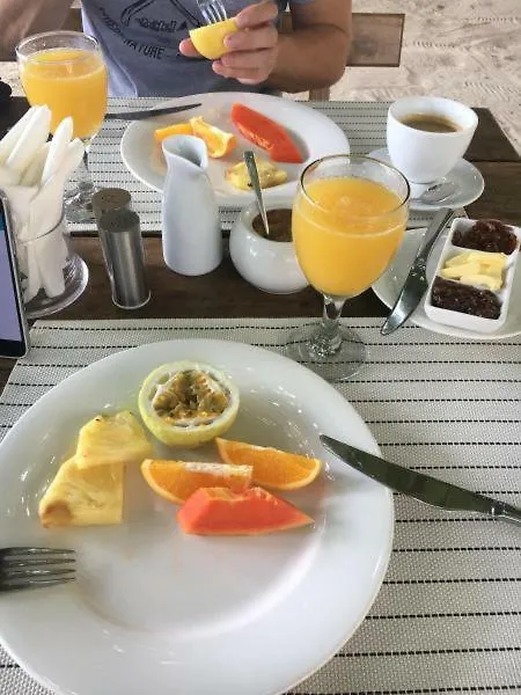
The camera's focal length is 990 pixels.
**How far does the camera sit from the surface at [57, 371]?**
approx. 0.759 metres

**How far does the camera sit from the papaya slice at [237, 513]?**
approx. 0.644 metres

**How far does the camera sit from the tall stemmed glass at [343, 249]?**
approx. 0.713 metres

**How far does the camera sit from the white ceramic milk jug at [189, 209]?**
approx. 0.797 metres

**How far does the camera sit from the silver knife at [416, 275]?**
approx. 0.813 metres

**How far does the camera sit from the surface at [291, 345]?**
approx. 0.787 metres

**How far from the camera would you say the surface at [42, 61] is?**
approx. 0.878 metres

